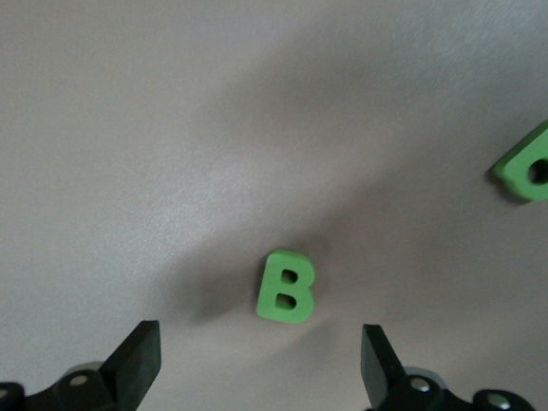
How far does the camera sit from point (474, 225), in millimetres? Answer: Approximately 161mm.
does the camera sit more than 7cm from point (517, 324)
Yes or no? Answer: Yes.
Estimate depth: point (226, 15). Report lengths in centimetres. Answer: Close to 15.7cm.
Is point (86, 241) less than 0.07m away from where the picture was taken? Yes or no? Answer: No.
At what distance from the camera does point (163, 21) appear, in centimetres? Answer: Approximately 15.9cm.
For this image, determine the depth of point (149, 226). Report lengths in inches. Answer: Somewhere near 6.8in.
